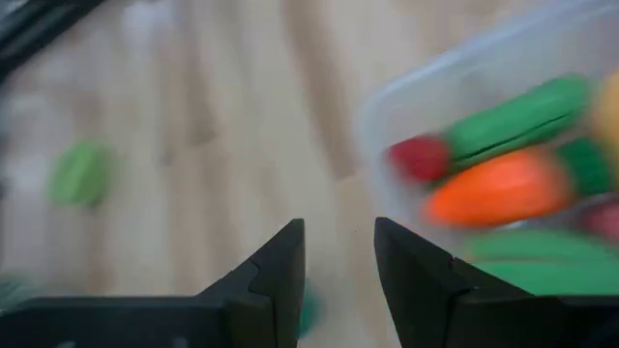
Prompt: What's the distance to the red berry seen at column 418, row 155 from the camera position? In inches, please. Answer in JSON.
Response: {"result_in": 7.5}

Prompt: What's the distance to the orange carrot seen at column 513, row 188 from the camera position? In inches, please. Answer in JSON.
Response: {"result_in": 6.6}

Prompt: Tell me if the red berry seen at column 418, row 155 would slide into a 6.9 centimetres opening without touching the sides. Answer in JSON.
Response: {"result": true}

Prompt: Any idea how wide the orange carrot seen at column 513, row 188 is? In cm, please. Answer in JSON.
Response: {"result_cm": 3.6}

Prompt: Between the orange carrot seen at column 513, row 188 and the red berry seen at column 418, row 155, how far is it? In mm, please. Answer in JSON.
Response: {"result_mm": 53}

